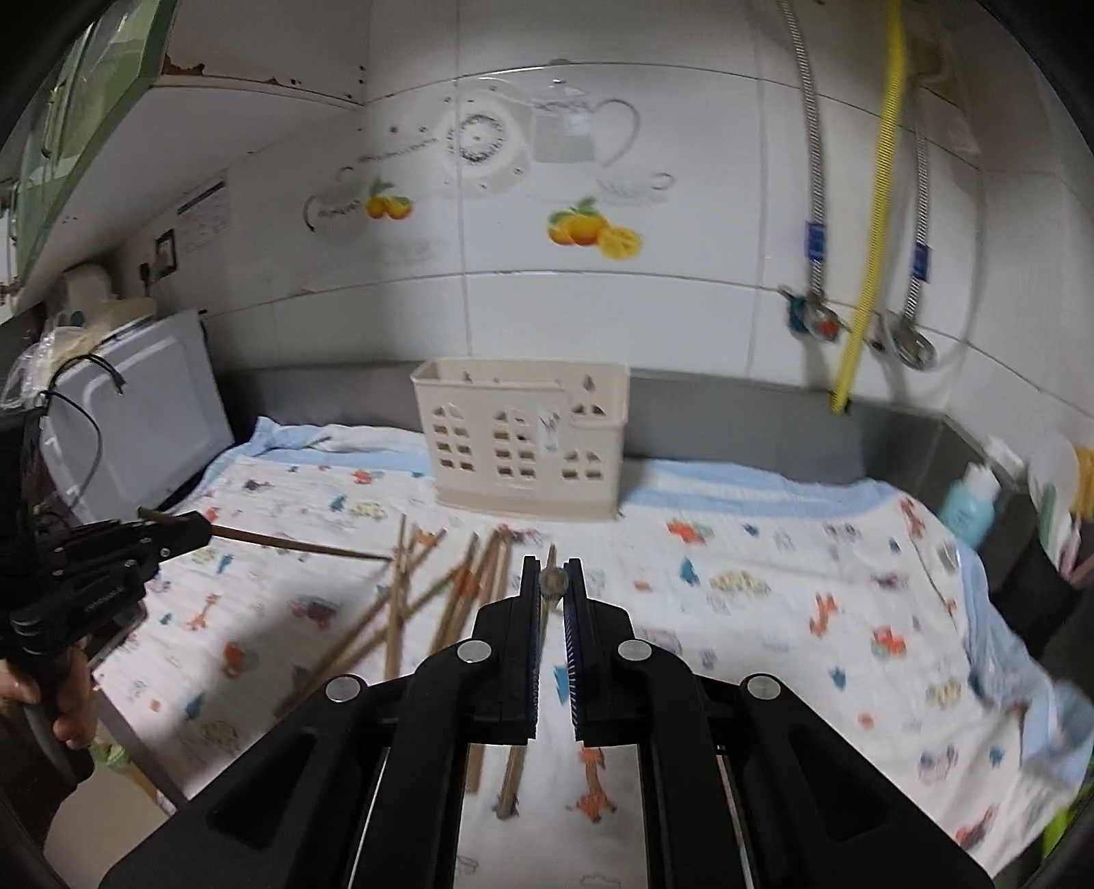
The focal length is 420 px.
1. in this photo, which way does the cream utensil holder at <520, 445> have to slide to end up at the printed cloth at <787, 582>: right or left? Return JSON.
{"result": "right"}
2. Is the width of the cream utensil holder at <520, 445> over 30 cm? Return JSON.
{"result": false}
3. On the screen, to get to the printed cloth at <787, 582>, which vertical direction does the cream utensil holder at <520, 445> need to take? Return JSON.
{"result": "down"}
